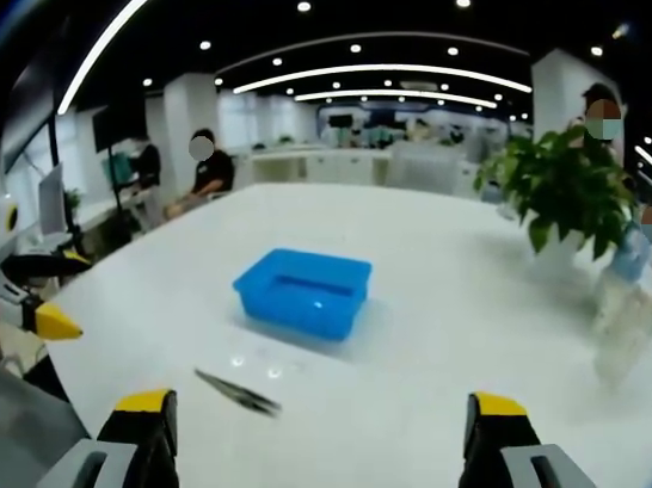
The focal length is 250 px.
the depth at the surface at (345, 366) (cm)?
26.5 cm, roughly.
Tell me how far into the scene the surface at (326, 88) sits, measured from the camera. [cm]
Approximately 469.2 cm.
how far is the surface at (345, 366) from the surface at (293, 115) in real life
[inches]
My estimate is 222.7 in.
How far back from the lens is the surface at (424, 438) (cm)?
Somewhere near 17.4 cm.
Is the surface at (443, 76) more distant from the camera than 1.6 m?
Yep
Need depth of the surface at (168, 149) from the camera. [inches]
Looks like 133.0 in.
